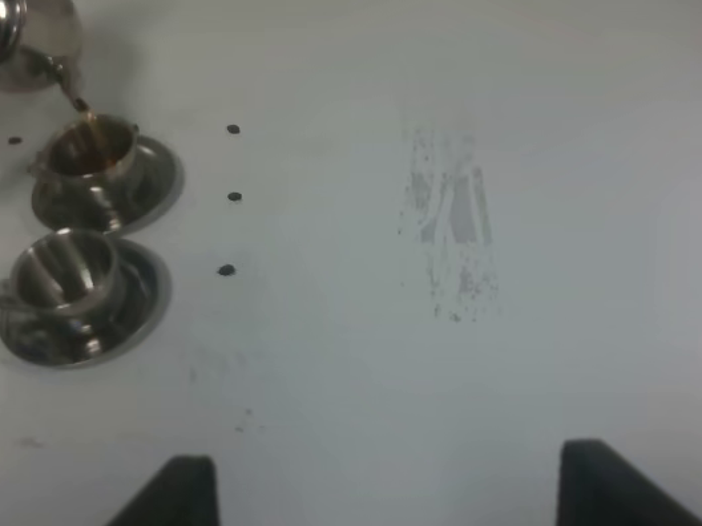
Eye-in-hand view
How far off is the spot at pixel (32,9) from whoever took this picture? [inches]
roughly 19 in

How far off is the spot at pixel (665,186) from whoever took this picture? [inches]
roughly 20 in

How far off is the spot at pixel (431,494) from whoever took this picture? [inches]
roughly 15 in

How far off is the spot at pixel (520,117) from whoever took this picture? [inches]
roughly 22 in

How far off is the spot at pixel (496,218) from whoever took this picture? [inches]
roughly 19 in

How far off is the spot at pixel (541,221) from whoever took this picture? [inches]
roughly 19 in

